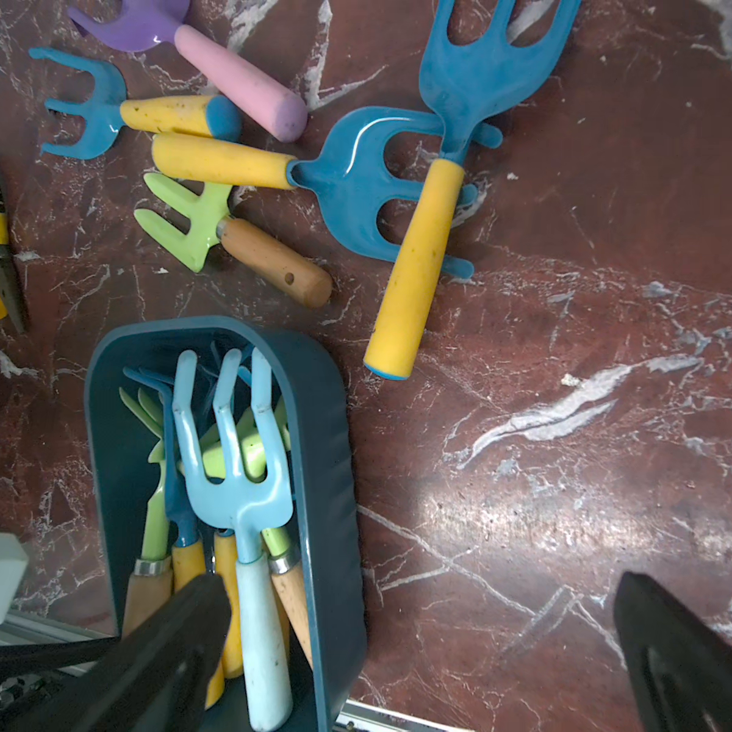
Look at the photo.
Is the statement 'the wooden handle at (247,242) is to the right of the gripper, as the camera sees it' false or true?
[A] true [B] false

B

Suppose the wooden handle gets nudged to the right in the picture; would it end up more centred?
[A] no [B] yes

B

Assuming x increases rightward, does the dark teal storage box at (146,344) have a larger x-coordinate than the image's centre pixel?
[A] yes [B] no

B

